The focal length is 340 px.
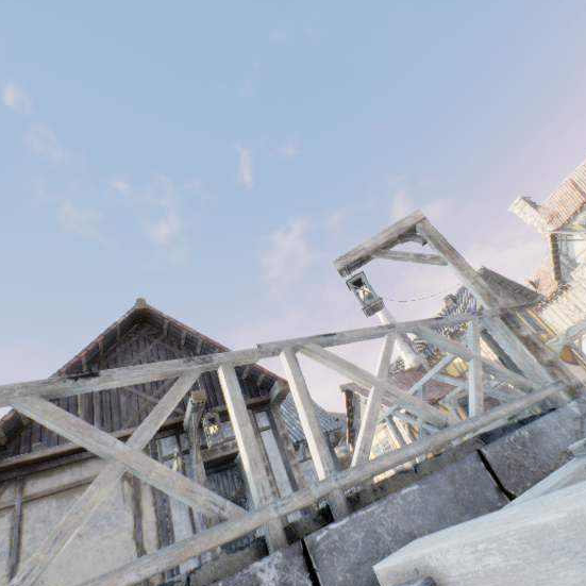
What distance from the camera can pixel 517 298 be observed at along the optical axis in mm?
21709

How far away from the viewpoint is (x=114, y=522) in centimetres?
637

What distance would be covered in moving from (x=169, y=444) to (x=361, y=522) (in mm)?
6726

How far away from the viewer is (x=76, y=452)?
681 centimetres

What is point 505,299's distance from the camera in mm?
21152

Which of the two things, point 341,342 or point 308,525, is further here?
point 341,342

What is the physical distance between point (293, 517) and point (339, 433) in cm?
1884

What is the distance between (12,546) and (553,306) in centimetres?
3255

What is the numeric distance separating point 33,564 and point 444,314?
81.3 feet

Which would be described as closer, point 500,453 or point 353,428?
point 500,453

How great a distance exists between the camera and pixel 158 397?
7843mm

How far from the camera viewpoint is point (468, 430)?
257 centimetres

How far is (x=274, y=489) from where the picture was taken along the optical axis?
7.50m

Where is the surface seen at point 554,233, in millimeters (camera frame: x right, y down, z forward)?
(19250, -4362, 24301)

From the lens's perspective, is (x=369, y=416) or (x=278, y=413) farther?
(x=278, y=413)

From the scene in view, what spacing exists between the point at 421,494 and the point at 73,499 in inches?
273

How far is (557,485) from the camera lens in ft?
4.97

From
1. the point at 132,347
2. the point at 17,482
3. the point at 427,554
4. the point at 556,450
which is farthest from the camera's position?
the point at 132,347

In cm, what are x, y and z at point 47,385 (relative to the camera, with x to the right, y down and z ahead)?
(-131, 49, 187)

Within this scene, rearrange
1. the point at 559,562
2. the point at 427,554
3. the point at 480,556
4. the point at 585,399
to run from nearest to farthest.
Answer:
1. the point at 559,562
2. the point at 480,556
3. the point at 427,554
4. the point at 585,399

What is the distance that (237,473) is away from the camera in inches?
445

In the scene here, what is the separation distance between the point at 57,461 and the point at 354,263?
668cm

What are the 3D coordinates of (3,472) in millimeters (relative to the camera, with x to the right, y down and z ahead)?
(-5162, 3214, 6342)
